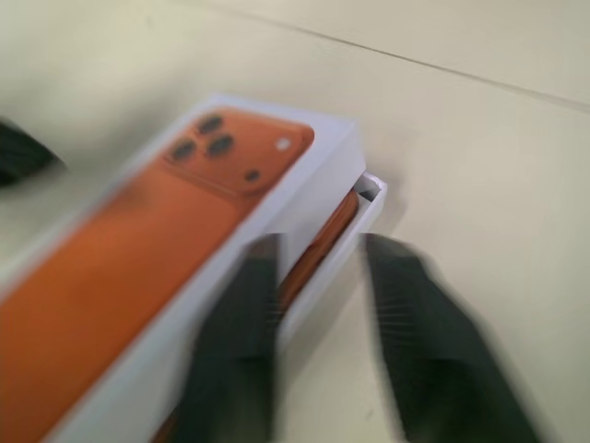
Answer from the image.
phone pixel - <318, 250>
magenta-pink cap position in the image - No magenta-pink cap visible.
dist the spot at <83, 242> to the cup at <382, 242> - Not in view.
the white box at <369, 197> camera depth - 163 mm.
